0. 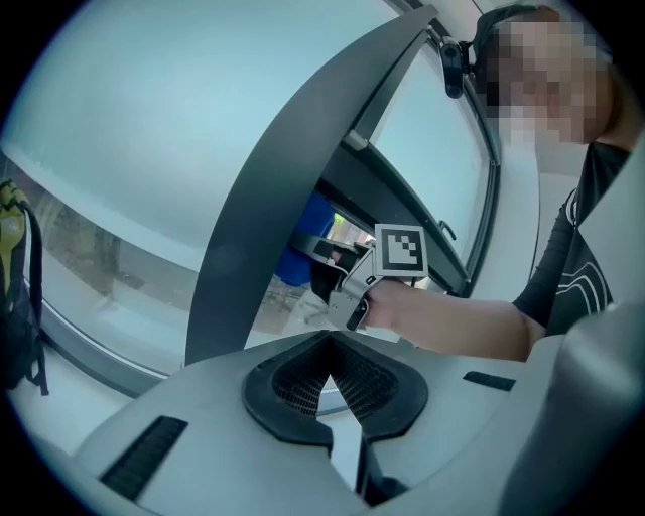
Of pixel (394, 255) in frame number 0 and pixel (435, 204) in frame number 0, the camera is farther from pixel (435, 204) in frame number 0.
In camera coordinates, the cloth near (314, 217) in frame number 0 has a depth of 23.0 cm.
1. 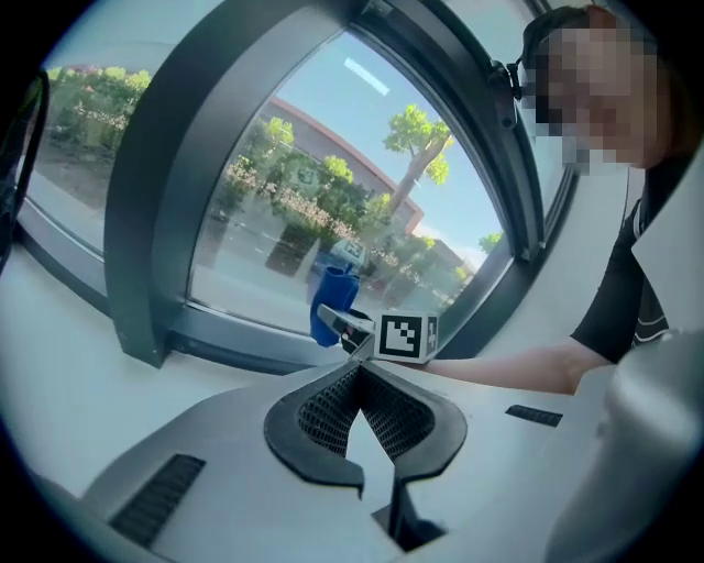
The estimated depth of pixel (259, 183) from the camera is 22.4 cm.
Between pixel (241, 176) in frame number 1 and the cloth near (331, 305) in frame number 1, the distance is 26.0 cm.
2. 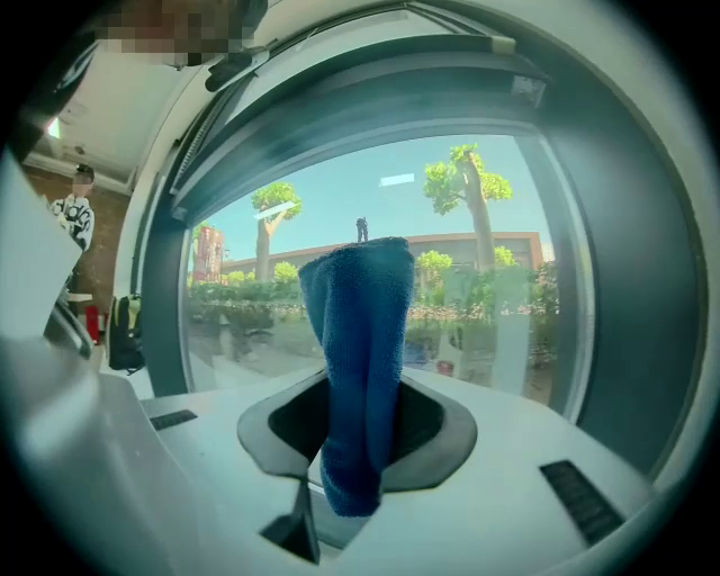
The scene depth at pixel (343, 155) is 24.9 cm.
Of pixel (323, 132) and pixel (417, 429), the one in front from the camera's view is pixel (417, 429).
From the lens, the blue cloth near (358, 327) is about 7.8 cm away.
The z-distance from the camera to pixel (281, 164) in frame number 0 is 14.1 cm.
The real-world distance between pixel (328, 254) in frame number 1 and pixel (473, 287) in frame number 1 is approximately 63.6 cm.
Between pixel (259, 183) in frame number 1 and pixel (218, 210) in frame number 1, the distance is 8.1 cm.
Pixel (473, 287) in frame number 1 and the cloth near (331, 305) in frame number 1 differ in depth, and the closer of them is the cloth near (331, 305) in frame number 1.
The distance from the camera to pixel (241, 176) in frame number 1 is 20.4 cm.
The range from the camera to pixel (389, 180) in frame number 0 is 25.4 cm.
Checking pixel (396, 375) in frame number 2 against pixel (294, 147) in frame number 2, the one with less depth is pixel (396, 375) in frame number 2.
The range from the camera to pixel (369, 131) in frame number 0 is 19.5 cm.
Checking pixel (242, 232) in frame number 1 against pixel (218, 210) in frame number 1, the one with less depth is pixel (218, 210) in frame number 1.
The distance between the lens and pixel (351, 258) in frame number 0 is 19.4 cm.
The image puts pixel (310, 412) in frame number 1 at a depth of 6.1 cm.
